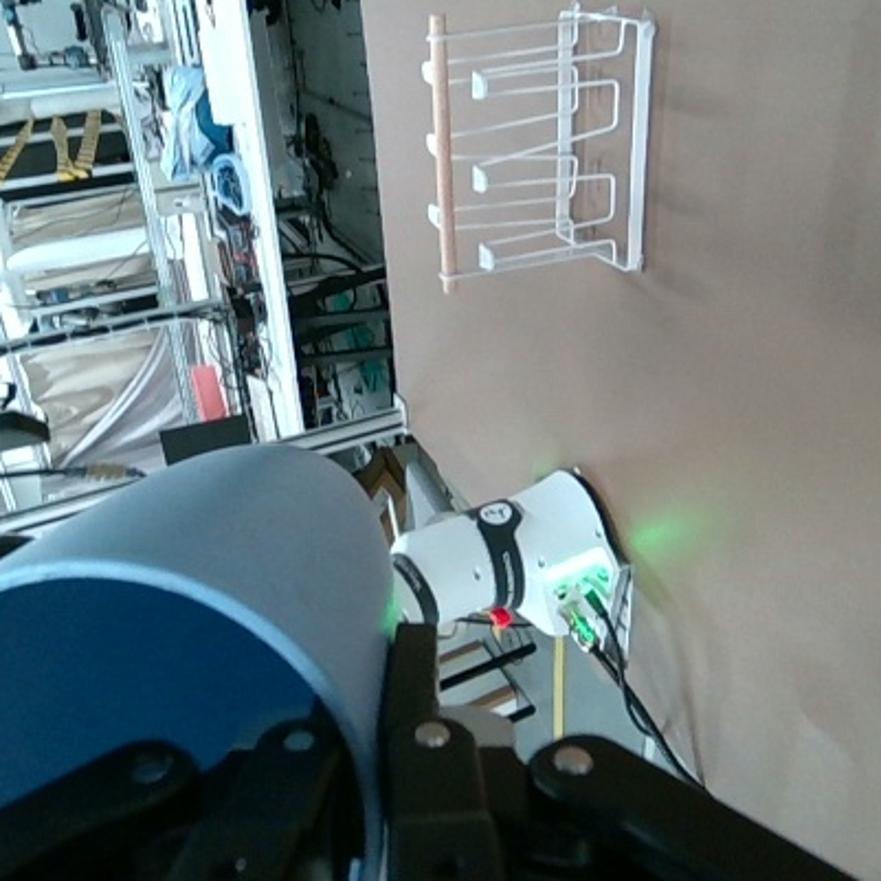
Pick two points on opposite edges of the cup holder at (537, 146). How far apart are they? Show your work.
Physical size ≈ 26.0 cm
Opposite edges: (538, 24), (546, 265)
Size in the image = √((546 - 538)² + (265 - 24)²) = 241 px
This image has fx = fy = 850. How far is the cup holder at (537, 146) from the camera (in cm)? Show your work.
Depth = focal length × physical size / size in the image = 850 × 26.0 / 241 = 91.7 cm
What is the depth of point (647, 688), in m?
1.027
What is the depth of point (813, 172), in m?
0.613
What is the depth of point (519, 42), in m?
0.960
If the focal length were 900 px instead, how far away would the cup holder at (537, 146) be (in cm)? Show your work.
Depth = focal length × physical size / size in the image = 900 × 26.0 / 241 = 97.1 cm
